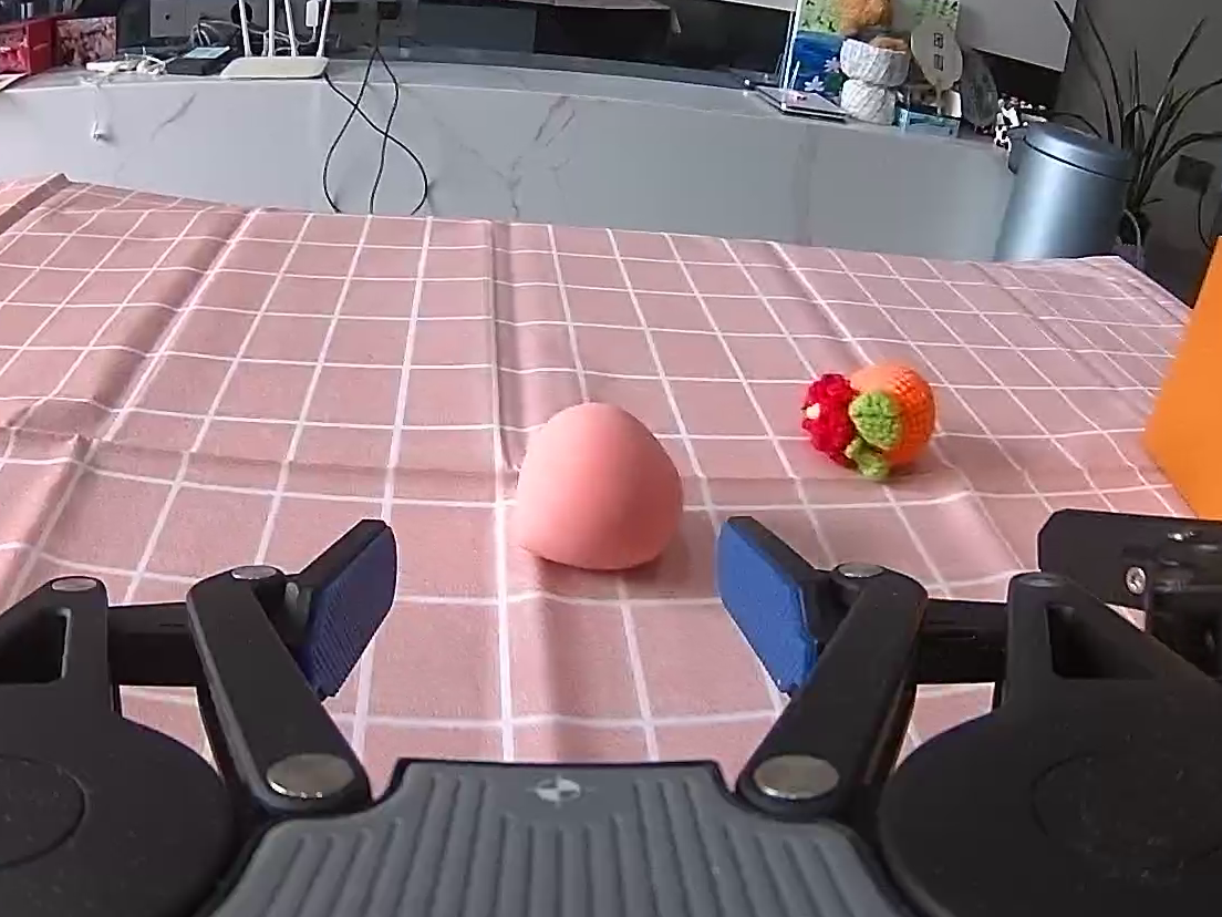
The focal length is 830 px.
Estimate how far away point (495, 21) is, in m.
1.608
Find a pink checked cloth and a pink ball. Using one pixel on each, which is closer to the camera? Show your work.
Pink checked cloth: at (109, 374), depth ≈ 33.2 cm
Pink ball: at (600, 485), depth ≈ 24.6 cm
Compare the depths: 24.6 < 33.2
Closer: pink ball
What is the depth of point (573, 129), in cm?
146.6
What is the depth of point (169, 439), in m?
0.300
